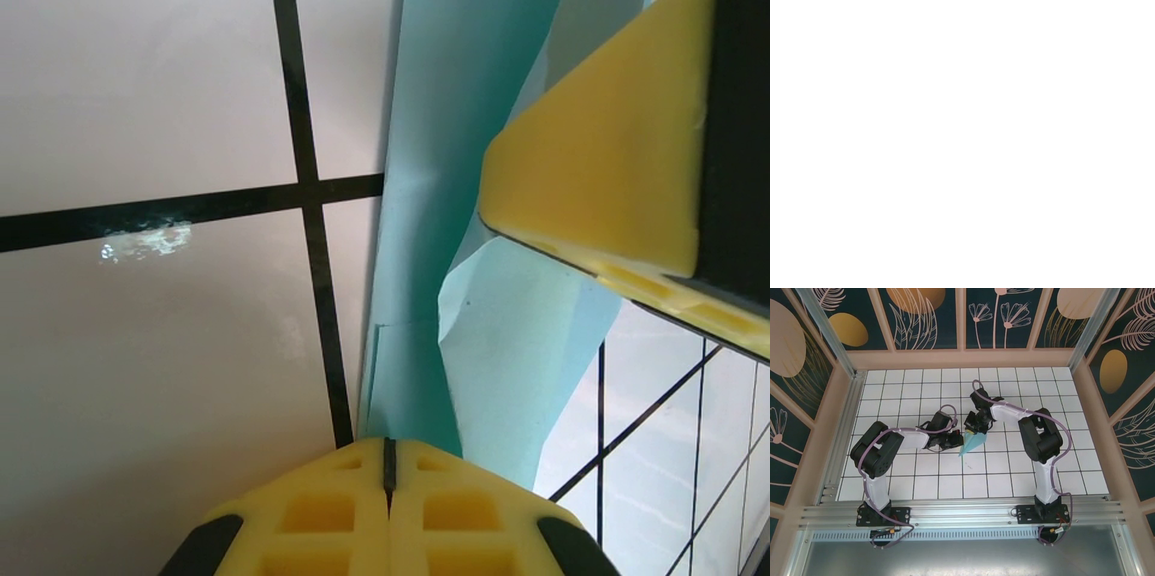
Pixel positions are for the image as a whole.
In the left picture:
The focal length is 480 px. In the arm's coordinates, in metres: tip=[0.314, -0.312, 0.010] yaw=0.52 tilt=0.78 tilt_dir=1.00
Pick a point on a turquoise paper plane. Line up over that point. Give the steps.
Turquoise paper plane: pixel (415, 301)
Going straight down, the gripper lands at: (378, 456)
Offset right in the picture ≈ 0.009 m
Offset up in the picture ≈ 0.032 m
Picture right, in the arm's axes = (cos(yaw), sin(yaw)) = (cos(0.52), sin(0.52)) = (0.868, 0.497)
Picture up, in the arm's axes = (-sin(yaw), cos(yaw)) = (-0.497, 0.868)
Move = offset right × picture right + offset up × picture up = 0.009 × (0.868, 0.497) + 0.032 × (-0.497, 0.868) = (-0.008, 0.032) m
Goal = tip + move = (0.314, -0.312) + (-0.008, 0.032) = (0.306, -0.280) m
Length of the move = √((-0.008)² + 0.032²) = 0.033 m
Already lined up (within 0.02 m)? 0.033 ≥ 0.02, so no
